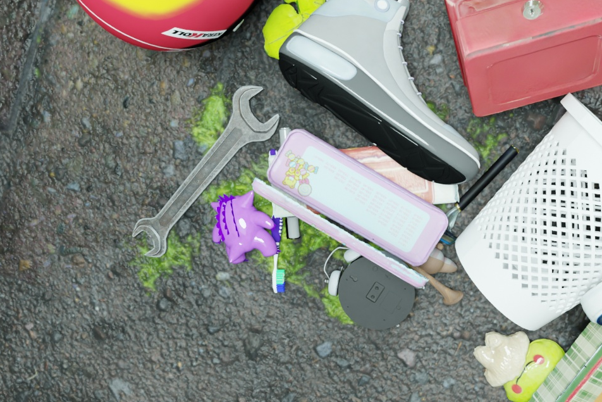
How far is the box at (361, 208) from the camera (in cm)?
63.5
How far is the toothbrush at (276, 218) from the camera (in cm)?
73.9
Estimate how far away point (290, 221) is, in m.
0.721
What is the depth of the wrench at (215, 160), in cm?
74.4
